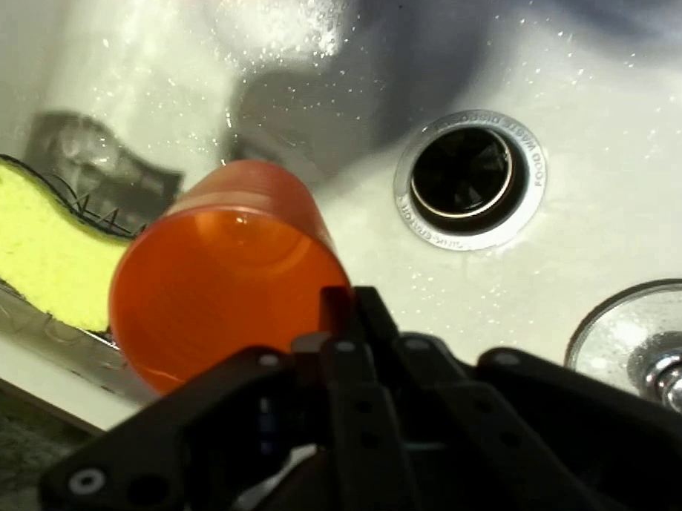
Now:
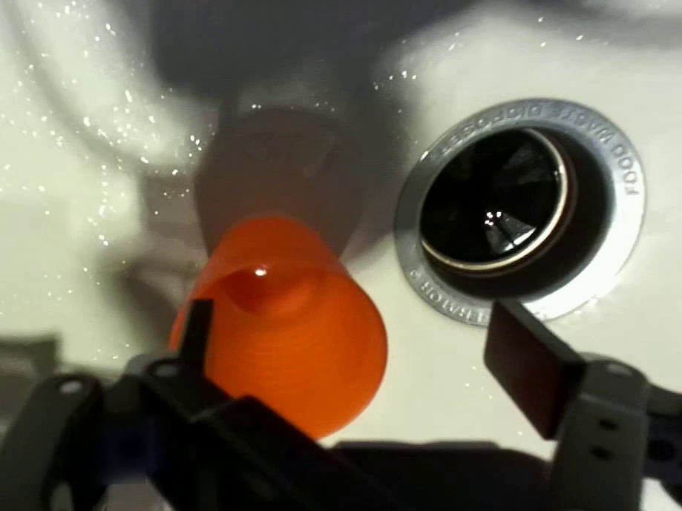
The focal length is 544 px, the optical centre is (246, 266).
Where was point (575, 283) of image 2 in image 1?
[492, 232]
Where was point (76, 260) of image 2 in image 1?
[210, 131]
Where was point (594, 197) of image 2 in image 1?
[518, 183]
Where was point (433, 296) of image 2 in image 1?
[408, 216]
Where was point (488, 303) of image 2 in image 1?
[439, 232]
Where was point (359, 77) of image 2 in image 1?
[402, 72]
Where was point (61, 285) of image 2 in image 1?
[196, 144]
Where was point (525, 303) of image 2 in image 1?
[460, 236]
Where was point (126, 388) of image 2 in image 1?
on the gripper
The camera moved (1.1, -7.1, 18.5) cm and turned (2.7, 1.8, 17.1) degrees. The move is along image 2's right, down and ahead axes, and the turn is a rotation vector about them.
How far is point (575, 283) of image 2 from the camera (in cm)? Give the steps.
Match in image 1: (492, 232)
Lens distortion: small
Without the rotation = (492, 232) rotated by (-2.7, -1.8, -17.1) degrees = (454, 191)
Parallax in x = 454 - 575 = -121 px
Pixels from centre = 454 - 246 = 208 px
Depth = (focal length * move right - pixels from centre * move ahead) / parallax = (544 * 1.1 - 208 * 18.5) / (-121) = (598.4 - 3848) / (-121) = -3249.6 / (-121) = 26.9 cm
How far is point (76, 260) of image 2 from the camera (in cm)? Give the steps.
Match in image 1: (210, 131)
Lens distortion: small
Without the rotation = (210, 131) rotated by (-2.7, -1.8, -17.1) degrees = (159, 176)
Parallax in y = 176 - 260 = -84 px
Pixels from centre = 176 - 266 = -90 px
Depth = (focal length * move down - pixels from centre * move ahead) / parallax = (544 * (-7.1) - (-90) * 18.5) / (-84) = (-3862.4 - (-1665)) / (-84) = -2197.4 / (-84) = 26.2 cm
